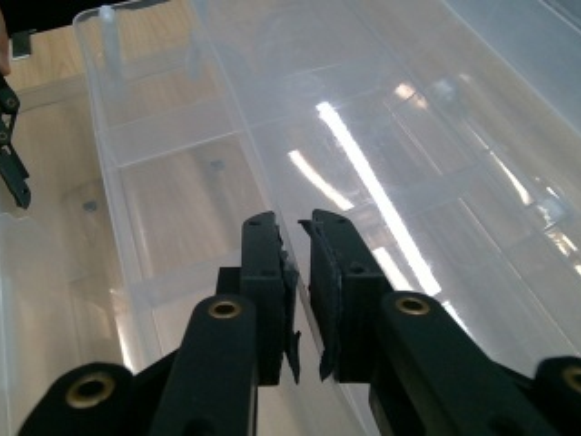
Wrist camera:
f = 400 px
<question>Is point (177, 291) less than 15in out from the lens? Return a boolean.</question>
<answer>True</answer>
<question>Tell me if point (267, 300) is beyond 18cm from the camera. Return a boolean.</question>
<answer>False</answer>
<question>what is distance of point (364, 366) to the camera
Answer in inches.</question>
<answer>3.2in.</answer>
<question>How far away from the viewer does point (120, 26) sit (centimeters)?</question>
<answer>46.6cm.</answer>
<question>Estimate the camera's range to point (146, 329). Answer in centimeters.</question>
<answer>28.3cm.</answer>
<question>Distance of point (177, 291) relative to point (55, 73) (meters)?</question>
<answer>0.310m.</answer>
